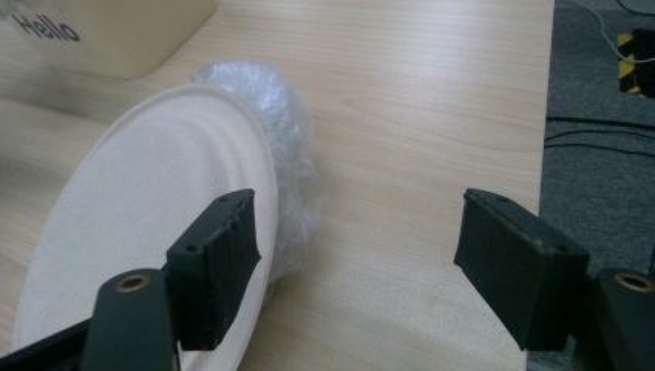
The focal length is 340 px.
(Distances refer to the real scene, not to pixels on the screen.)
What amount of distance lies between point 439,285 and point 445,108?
12.2cm

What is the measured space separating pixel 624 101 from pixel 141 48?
138.8 cm

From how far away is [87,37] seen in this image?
26.7cm

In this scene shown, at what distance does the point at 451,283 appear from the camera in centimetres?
16.3

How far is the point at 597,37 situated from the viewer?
4.160 feet

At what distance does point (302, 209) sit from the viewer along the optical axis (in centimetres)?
16.3

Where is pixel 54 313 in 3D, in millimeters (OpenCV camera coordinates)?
(-114, 54, 140)

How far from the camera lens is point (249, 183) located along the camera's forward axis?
0.440 feet

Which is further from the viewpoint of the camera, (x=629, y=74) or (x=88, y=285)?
(x=629, y=74)

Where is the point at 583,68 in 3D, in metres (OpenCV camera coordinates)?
(0.912, -0.415, 1.185)

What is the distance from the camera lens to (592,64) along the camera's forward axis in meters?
1.192

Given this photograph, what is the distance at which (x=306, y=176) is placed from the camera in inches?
6.50

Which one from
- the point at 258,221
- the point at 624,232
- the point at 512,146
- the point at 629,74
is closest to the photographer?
the point at 258,221

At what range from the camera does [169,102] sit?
178 millimetres

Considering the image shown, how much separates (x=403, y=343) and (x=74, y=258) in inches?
6.19

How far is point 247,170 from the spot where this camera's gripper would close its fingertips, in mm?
54

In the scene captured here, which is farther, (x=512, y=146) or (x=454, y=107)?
(x=454, y=107)

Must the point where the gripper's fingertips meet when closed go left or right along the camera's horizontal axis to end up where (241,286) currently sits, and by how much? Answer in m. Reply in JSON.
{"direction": "left", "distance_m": 0.030}

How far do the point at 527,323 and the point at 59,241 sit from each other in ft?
0.647

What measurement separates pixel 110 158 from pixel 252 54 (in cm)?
16.9

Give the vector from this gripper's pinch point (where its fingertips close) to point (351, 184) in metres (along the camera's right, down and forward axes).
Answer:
(0.006, -0.007, 0.091)

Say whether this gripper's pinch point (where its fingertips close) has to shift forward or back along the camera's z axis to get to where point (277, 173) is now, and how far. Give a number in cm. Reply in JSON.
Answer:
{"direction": "forward", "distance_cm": 4.0}

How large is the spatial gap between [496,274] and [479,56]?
224mm

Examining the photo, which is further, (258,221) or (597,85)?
(597,85)

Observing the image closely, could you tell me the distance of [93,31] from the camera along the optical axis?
0.261 metres

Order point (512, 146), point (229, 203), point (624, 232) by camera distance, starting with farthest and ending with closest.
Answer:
point (624, 232) → point (512, 146) → point (229, 203)

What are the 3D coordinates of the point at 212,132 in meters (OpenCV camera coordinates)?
(-0.053, -0.025, 0.156)
